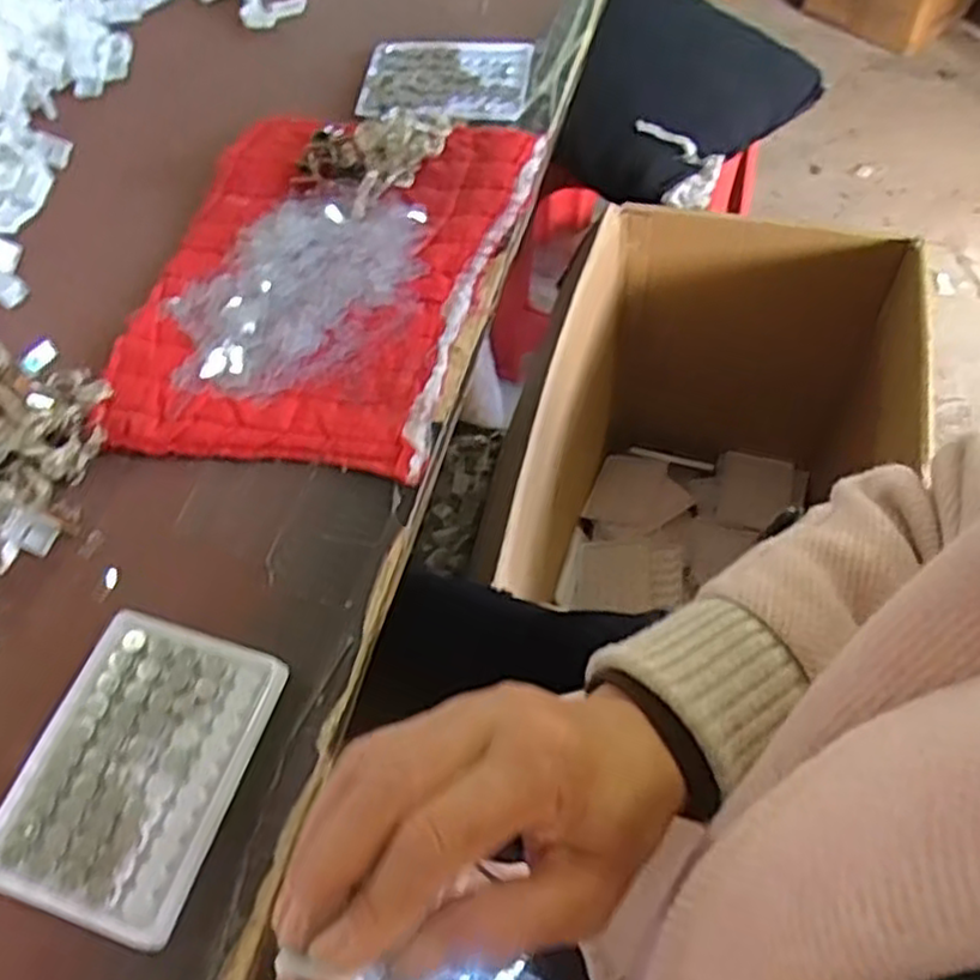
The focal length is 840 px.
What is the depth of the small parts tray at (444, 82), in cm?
66.8
